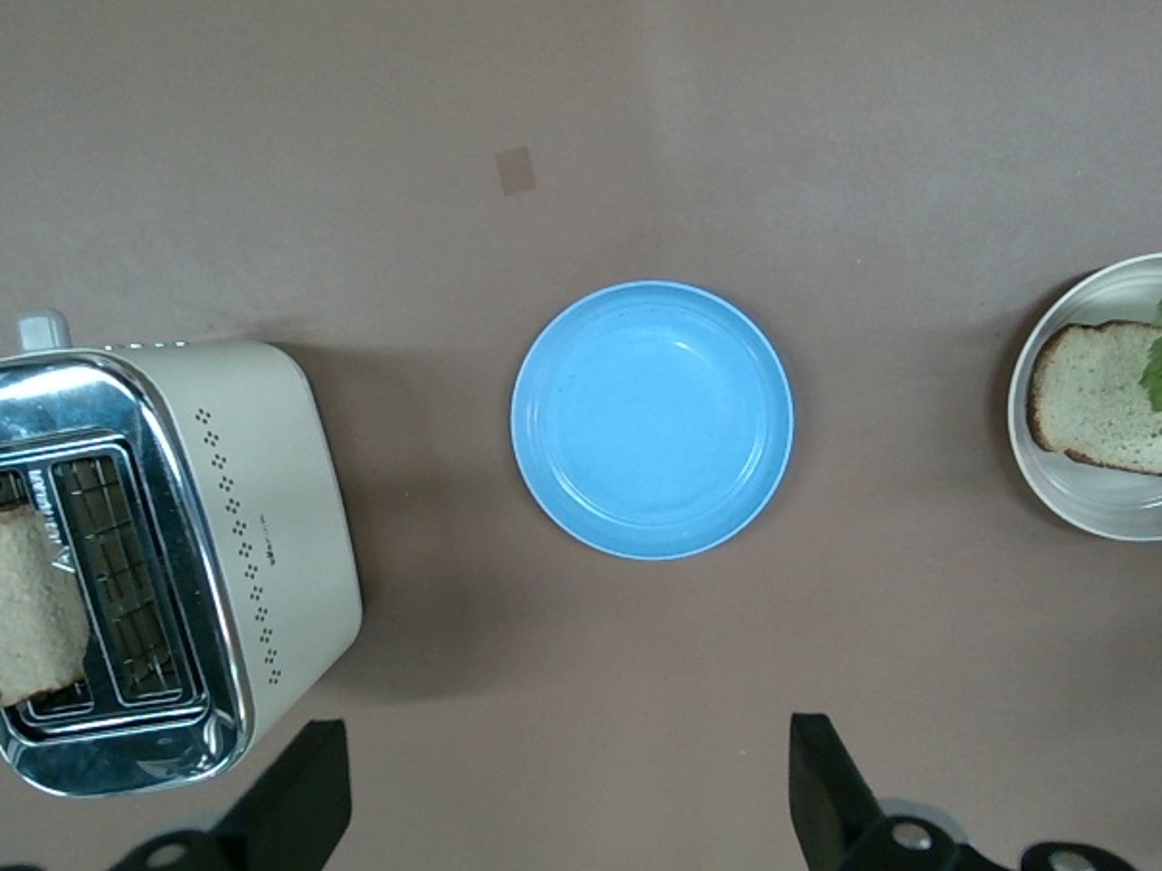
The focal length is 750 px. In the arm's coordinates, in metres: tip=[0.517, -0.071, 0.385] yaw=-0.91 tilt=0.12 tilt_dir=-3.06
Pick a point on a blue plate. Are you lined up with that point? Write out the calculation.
Blue plate: at (651, 422)
Spot straight below the gripper: (642, 435)
Offset right in the picture ≈ 0.006 m
Offset up in the picture ≈ 0.009 m
Picture right, in the arm's axes = (cos(yaw), sin(yaw)) = (cos(-0.91), sin(-0.91)) = (0.614, -0.790)
Picture up, in the arm's axes = (-sin(yaw), cos(yaw)) = (0.790, 0.614)
Move = offset right × picture right + offset up × picture up = 0.006 × (0.614, -0.790) + 0.009 × (0.790, 0.614) = (0.011, 0.001) m
Target = tip + move = (0.517, -0.071) + (0.011, 0.001) = (0.528, -0.070) m
Length of the move = √(0.011² + 0.001²) = 0.011 m
Lined up (within 0.02 m)? 0.011 < 0.02, so yes
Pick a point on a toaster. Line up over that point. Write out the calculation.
Toaster: at (174, 466)
Spot straight below the gripper: (642, 435)
Offset right in the picture ≈ -0.239 m
Offset up in the picture ≈ 0.016 m (measured parallel to the ground, though from here the point appears below the landing spot)
Picture right, in the arm's axes = (cos(yaw), sin(yaw)) = (cos(-0.91), sin(-0.91)) = (0.614, -0.790)
Picture up, in the arm's axes = (-sin(yaw), cos(yaw)) = (0.790, 0.614)
Move = offset right × picture right + offset up × picture up = -0.239 × (0.614, -0.790) + 0.016 × (0.790, 0.614) = (-0.134, 0.199) m
Target = tip + move = (0.517, -0.071) + (-0.134, 0.199) = (0.383, 0.128) m
Length of the move = √((-0.134)² + 0.199²) = 0.240 m
Lined up before the move (within 0.02 m)? 0.240 ≥ 0.02, so no
